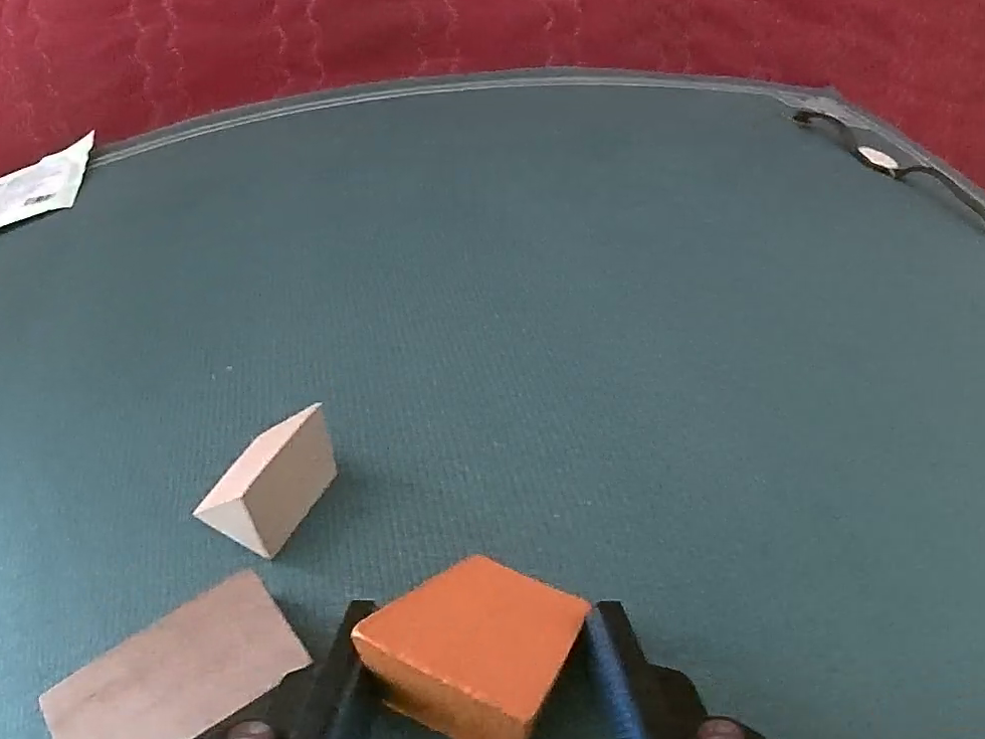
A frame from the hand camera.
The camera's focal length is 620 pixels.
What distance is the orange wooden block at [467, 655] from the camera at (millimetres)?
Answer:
97
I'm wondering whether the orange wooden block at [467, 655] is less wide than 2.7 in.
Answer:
Yes.
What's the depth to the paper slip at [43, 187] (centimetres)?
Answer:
29.0
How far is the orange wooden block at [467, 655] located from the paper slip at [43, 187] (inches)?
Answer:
15.6
